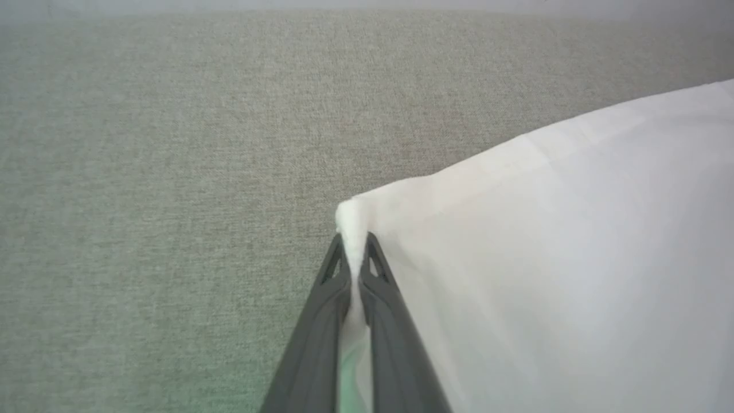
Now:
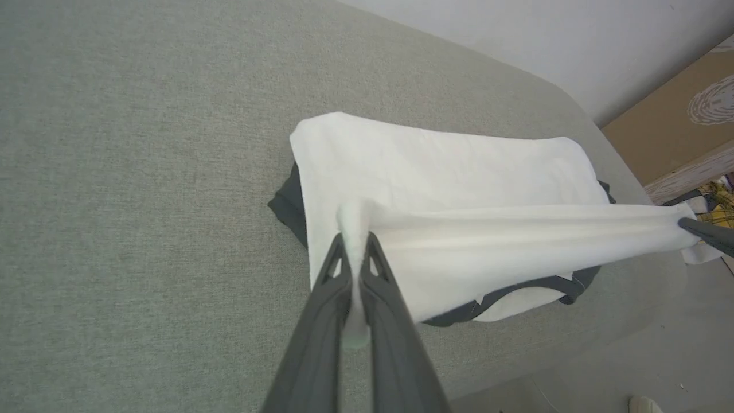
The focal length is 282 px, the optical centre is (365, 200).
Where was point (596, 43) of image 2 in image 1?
out of view
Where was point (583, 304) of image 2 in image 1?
out of view
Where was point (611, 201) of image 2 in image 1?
out of view
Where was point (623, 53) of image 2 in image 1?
out of view
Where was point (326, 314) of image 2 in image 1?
on the gripper
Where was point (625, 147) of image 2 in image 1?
out of view
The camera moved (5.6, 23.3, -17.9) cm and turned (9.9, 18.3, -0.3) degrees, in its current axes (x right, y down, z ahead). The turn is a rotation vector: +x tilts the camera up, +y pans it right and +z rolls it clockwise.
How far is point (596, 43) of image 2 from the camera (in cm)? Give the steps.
In image 1: out of view, so can't triangulate
Estimated depth ~ 73.1 cm
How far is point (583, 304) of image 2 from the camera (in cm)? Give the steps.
In image 1: out of view, so can't triangulate
Estimated depth ~ 27.3 cm
